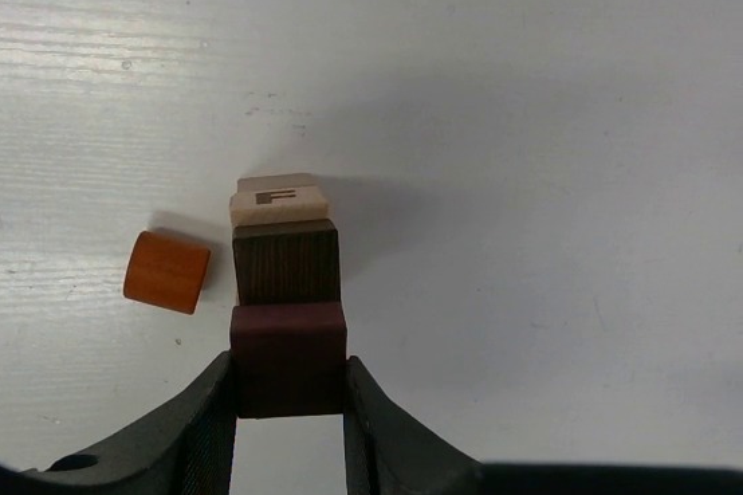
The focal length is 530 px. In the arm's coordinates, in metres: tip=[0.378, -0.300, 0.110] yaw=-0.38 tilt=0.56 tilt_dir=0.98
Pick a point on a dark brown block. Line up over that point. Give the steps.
Dark brown block: at (286, 259)
Spot straight below the gripper: (290, 360)
Offset right in the image ≈ 0.000 m
Offset up in the image ≈ 0.027 m
Image right, in the arm's axes = (cos(yaw), sin(yaw)) = (cos(-0.38), sin(-0.38)) = (0.929, -0.371)
Image up, in the arm's axes = (-sin(yaw), cos(yaw)) = (0.371, 0.929)
Move = offset right × image right + offset up × image up = 0.000 × (0.929, -0.371) + 0.027 × (0.371, 0.929) = (0.010, 0.025) m
Target = tip + move = (0.378, -0.300) + (0.010, 0.025) = (0.388, -0.275) m
Length of the move = √(0.010² + 0.025²) = 0.027 m
Already lined up (within 0.02 m)? 0.027 ≥ 0.02, so no
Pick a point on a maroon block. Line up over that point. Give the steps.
Maroon block: at (289, 357)
Spot straight below the gripper: (290, 360)
Offset right in the image ≈ -0.002 m
Offset up in the image ≈ 0.007 m
Image right, in the arm's axes = (cos(yaw), sin(yaw)) = (cos(-0.38), sin(-0.38)) = (0.929, -0.371)
Image up, in the arm's axes = (-sin(yaw), cos(yaw)) = (0.371, 0.929)
Move = offset right × image right + offset up × image up = -0.002 × (0.929, -0.371) + 0.007 × (0.371, 0.929) = (0.001, 0.007) m
Target = tip + move = (0.378, -0.300) + (0.001, 0.007) = (0.379, -0.293) m
Length of the move = √(0.001² + 0.007²) = 0.007 m
Already lined up (within 0.02 m)? 0.007 < 0.02, so yes
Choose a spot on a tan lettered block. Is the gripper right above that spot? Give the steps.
Tan lettered block: at (279, 199)
Spot straight below the gripper: (290, 360)
Offset right in the image ≈ 0.000 m
Offset up in the image ≈ 0.040 m
Image right, in the arm's axes = (cos(yaw), sin(yaw)) = (cos(-0.38), sin(-0.38)) = (0.929, -0.371)
Image up, in the arm's axes = (-sin(yaw), cos(yaw)) = (0.371, 0.929)
Move = offset right × image right + offset up × image up = 0.000 × (0.929, -0.371) + 0.040 × (0.371, 0.929) = (0.015, 0.037) m
Target = tip + move = (0.378, -0.300) + (0.015, 0.037) = (0.393, -0.263) m
Length of the move = √(0.015² + 0.037²) = 0.040 m
Lined up (within 0.02 m)? 0.040 ≥ 0.02, so no
